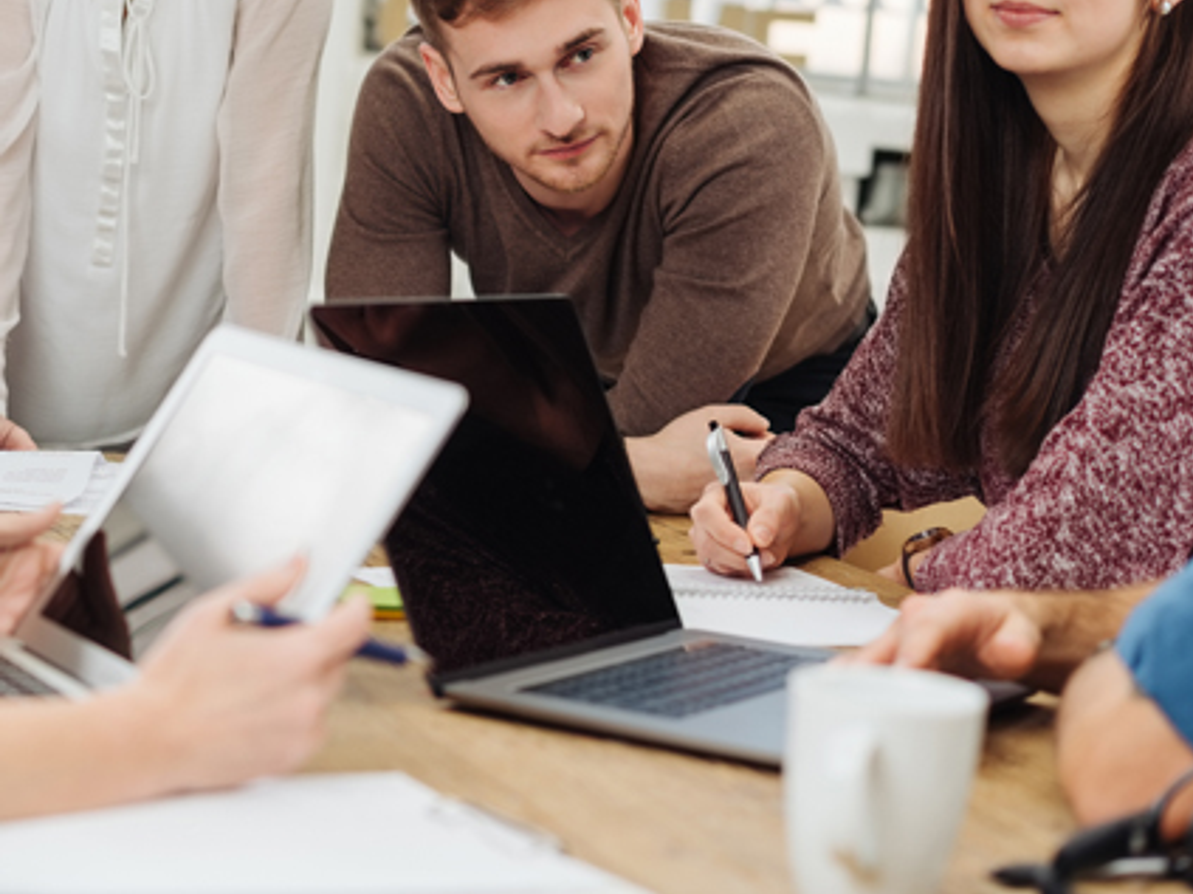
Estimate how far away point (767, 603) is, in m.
1.429
